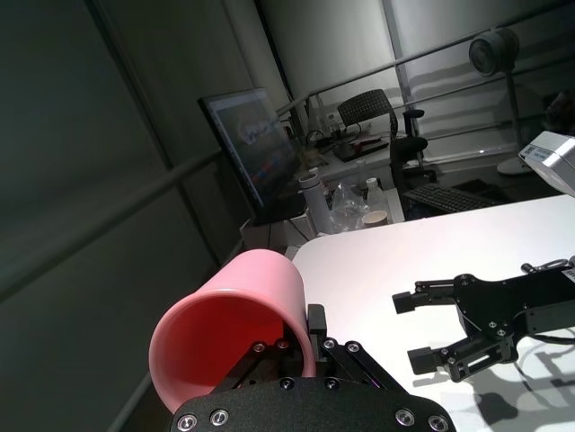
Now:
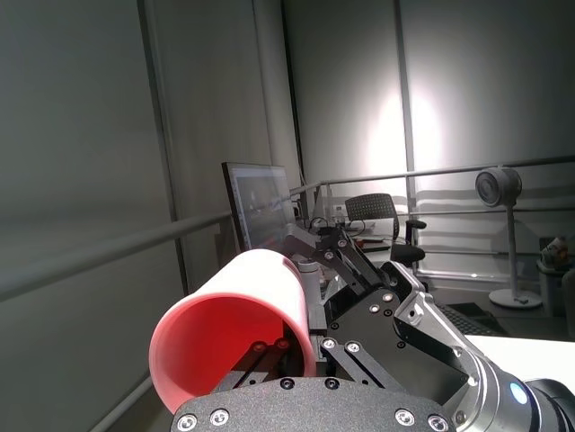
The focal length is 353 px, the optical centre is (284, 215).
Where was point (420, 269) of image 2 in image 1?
[425, 158]
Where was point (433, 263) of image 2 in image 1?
[437, 149]
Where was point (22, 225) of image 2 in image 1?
[27, 209]
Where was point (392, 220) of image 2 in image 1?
[388, 115]
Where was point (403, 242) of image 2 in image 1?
[404, 135]
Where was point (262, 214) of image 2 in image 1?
[253, 142]
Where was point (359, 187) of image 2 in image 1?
[349, 89]
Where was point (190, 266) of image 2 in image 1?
[199, 209]
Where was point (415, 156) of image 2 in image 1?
[401, 40]
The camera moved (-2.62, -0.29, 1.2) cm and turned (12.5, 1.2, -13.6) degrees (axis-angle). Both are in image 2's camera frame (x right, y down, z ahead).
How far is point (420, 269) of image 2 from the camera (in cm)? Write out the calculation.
Same point in image 1: (425, 158)
Lens distortion: small
Without the rotation = (425, 158) rotated by (-12.5, -1.2, 13.6) degrees = (417, 268)
Parallax in x = 417 − 420 = -3 px, too small to triangulate
Estimated depth ≈ 311.9 cm
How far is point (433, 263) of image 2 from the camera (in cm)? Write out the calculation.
Same point in image 1: (437, 149)
Lens distortion: small
Without the rotation = (437, 149) rotated by (-12.5, -1.2, 13.6) degrees = (429, 263)
Parallax in x = 429 − 433 = -4 px, too small to triangulate
Estimated depth ≈ 306.2 cm
